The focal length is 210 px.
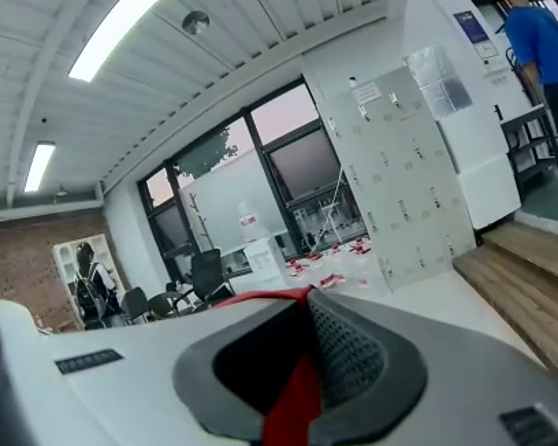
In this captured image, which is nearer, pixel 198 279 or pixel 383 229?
pixel 383 229

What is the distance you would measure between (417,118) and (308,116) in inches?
53.62

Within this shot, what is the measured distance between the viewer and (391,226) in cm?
156.6

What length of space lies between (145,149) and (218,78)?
1.598m

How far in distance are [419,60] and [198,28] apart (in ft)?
6.073

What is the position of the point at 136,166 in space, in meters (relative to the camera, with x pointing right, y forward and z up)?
(-2.351, 3.008, 0.845)

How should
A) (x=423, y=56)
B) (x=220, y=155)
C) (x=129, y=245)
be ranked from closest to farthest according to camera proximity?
(x=423, y=56), (x=220, y=155), (x=129, y=245)

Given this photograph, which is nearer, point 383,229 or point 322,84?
point 383,229

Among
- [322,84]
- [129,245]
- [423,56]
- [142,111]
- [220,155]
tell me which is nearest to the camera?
[423,56]

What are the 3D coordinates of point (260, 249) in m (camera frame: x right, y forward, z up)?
(-0.199, 2.229, -0.286)

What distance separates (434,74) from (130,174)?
441.6 centimetres

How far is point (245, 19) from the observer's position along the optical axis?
4.576 ft

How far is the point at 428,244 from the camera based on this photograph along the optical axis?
1480mm

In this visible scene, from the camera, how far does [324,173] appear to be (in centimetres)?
243.7

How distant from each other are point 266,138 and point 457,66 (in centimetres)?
244.4

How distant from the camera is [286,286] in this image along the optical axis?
221.0cm

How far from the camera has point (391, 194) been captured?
151.4cm

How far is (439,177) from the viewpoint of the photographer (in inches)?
52.69

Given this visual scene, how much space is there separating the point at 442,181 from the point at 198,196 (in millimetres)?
3117

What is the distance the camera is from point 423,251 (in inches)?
59.37

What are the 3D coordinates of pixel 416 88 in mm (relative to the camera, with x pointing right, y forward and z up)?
(1114, 1239, 1093)

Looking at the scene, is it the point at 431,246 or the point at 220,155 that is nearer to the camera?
the point at 431,246

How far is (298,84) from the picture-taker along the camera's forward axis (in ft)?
7.356
